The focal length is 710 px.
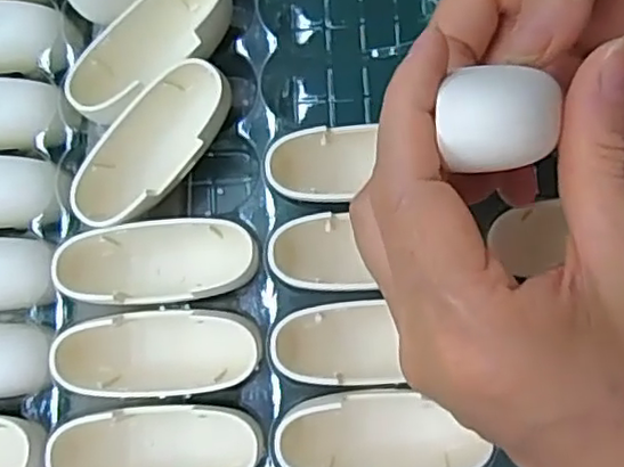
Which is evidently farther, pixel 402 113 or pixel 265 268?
pixel 265 268

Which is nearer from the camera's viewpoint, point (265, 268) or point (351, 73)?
point (265, 268)

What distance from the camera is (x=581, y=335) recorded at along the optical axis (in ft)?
0.501

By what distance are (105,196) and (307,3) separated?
0.109m

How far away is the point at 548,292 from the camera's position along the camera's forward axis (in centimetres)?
15.6

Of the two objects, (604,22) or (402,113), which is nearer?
(402,113)

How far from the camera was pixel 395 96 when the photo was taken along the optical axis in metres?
0.162

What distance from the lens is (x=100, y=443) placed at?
26.4 centimetres

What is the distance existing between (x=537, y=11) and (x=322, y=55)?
104mm

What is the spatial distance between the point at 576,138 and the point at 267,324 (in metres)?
0.121

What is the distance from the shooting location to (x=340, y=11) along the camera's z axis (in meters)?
0.279

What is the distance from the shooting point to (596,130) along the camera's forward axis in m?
0.165

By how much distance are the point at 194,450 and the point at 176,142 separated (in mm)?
110

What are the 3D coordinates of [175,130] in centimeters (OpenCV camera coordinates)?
(-5.1, -3.9, 26.5)

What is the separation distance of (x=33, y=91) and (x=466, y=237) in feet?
0.616

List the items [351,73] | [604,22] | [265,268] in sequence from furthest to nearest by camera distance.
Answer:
1. [351,73]
2. [265,268]
3. [604,22]

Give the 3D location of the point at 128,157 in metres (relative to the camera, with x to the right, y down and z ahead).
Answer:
(-0.068, -0.029, 0.266)

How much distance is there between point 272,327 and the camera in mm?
242

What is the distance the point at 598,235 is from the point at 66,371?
183 mm

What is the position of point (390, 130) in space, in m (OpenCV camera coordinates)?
(0.018, -0.024, 0.159)

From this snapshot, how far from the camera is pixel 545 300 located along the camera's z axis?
0.154 meters

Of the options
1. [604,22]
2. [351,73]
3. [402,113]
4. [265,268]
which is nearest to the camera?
[402,113]

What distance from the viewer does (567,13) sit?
190 mm
